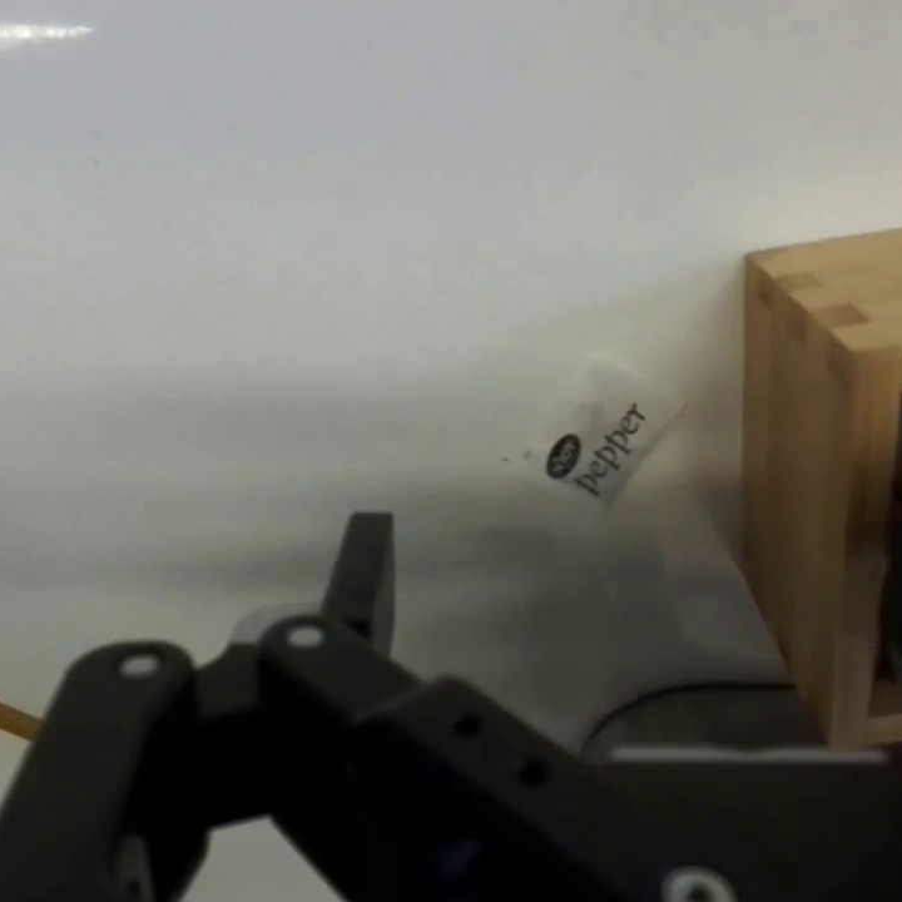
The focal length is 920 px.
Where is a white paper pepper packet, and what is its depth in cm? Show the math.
Location: (610, 411)
Edge pixels: (552, 490), (637, 374)
Size in pixels = √((637 - 552)² + (490 - 374)²) = 144 px
True size ≈ 3.6 cm
Depth = focal length · true size / size in pixels = 920 · 3.6 / 144 = 23.0 cm
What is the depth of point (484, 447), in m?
0.221
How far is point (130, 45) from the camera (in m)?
0.178
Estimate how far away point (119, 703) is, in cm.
10.0
